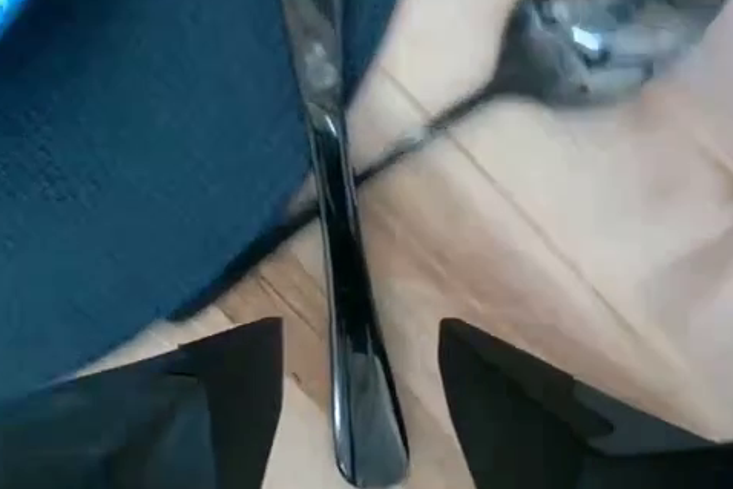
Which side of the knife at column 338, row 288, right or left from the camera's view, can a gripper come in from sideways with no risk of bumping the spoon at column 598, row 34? Left.
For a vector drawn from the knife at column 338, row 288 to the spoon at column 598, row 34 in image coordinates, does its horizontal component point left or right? Right.
